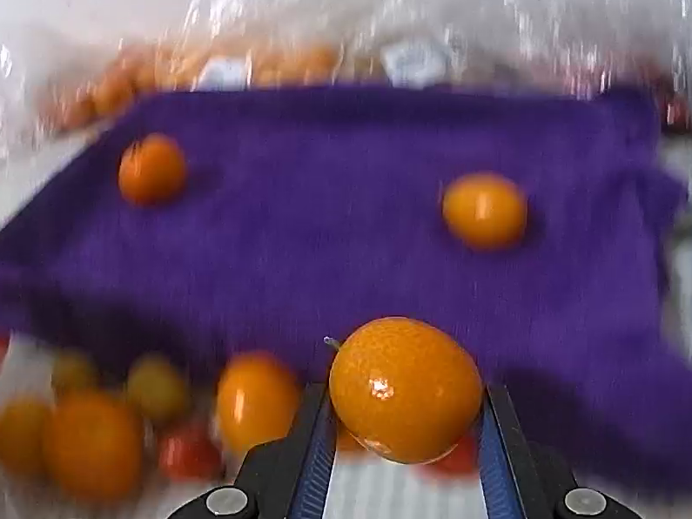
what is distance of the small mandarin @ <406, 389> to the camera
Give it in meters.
It's 0.105 m away.

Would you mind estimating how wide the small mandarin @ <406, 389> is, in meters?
The small mandarin @ <406, 389>: about 0.032 m.

